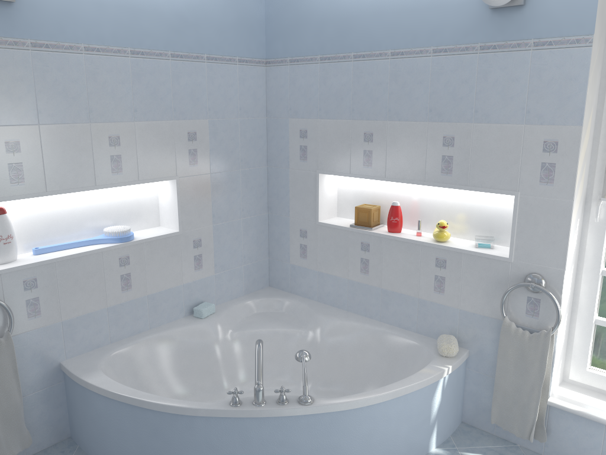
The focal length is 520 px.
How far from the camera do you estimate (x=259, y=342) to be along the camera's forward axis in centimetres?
252

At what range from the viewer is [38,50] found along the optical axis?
2.43 m

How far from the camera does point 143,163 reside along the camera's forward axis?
293 cm

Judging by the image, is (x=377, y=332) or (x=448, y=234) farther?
(x=377, y=332)

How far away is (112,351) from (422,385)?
5.45 feet

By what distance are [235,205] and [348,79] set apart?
1098 mm

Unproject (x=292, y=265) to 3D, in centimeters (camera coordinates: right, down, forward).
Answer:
(-7, 26, 368)

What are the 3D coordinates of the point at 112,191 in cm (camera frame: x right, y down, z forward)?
(-110, -21, 303)

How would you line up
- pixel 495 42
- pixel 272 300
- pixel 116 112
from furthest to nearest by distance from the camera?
pixel 272 300 → pixel 116 112 → pixel 495 42

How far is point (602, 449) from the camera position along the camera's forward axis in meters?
2.51

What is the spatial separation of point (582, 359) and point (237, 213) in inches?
86.1

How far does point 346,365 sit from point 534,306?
3.80 ft

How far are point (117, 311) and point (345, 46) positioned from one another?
201 centimetres

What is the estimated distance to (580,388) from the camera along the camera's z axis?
2703 mm

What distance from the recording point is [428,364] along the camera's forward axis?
273 cm

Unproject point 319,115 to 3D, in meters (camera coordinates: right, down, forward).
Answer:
(0.11, -0.70, 3.28)

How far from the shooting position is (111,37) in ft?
8.82

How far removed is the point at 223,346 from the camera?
10.6 ft

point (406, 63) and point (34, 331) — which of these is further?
point (406, 63)

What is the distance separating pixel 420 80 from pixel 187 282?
6.00 feet

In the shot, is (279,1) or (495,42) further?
(279,1)

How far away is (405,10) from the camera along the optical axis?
9.13ft

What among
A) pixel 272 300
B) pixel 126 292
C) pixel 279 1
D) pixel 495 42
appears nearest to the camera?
pixel 495 42
